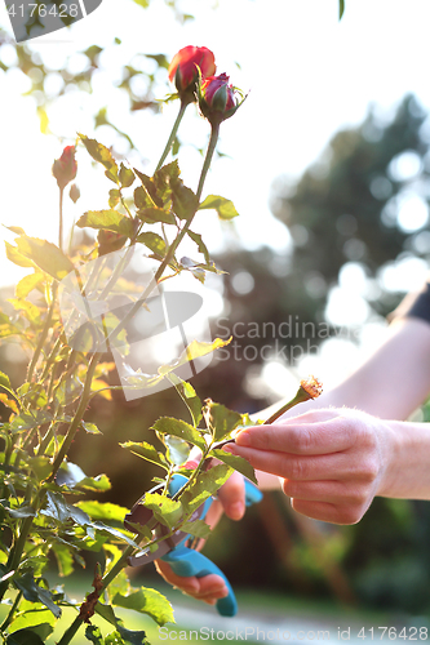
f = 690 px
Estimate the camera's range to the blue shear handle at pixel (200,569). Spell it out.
Fifty-one centimetres.
